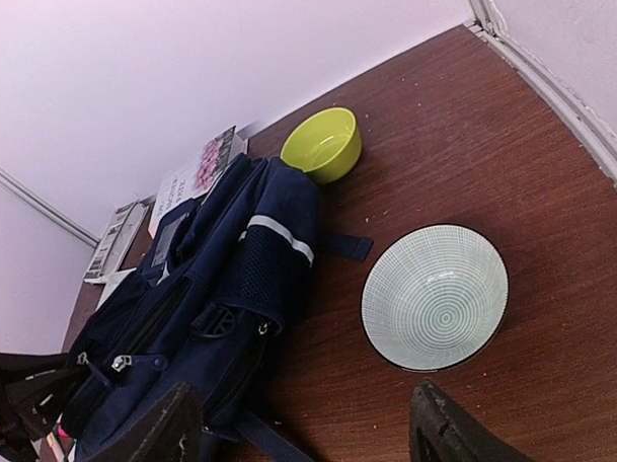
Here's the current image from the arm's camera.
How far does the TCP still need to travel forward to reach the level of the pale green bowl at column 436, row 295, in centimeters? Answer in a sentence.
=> Along the tool axis, the pale green bowl at column 436, row 295 sits beyond the tool tip by 14.9 cm.
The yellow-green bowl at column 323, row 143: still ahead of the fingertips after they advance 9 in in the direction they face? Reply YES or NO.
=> YES
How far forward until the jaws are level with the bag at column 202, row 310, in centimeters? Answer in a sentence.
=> Only counting the approach direction, the bag at column 202, row 310 is forward of the fingertip plane by 15.7 cm.
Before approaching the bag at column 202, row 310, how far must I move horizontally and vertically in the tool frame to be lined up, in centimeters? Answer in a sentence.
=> The in-plane displacement from the gripper axis to the bag at column 202, row 310 amounts to 8.3 cm left and 9.5 cm down.
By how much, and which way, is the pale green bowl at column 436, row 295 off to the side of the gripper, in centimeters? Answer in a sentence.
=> The lateral shift required before the jaws line up with the pale green bowl at column 436, row 295 is 11.0 cm right.
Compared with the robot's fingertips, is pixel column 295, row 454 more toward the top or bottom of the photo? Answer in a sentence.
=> Pixel column 295, row 454 is nearer the bottom of the photo than the robot's fingertips.
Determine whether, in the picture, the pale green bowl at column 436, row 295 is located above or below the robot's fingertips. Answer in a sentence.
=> The pale green bowl at column 436, row 295 appears above the robot's fingertips in the picture.
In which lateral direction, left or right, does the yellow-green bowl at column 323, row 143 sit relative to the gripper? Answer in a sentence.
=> From the hand's current position, the yellow-green bowl at column 323, row 143 is to the right.
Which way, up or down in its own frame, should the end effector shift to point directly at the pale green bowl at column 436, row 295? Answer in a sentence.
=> To aim directly at the pale green bowl at column 436, row 295, the end effector must shift, in its own frame, down.
